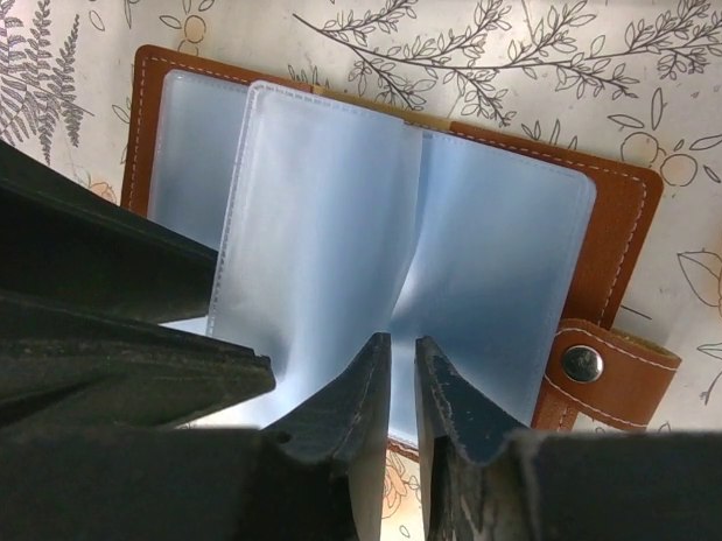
The range from the camera to the card holder seen at [394, 233] is 13.5 centimeters.
The horizontal offset in the image from the tool tip to the card holder seen at [394, 233] is 0.2 centimeters to the left.
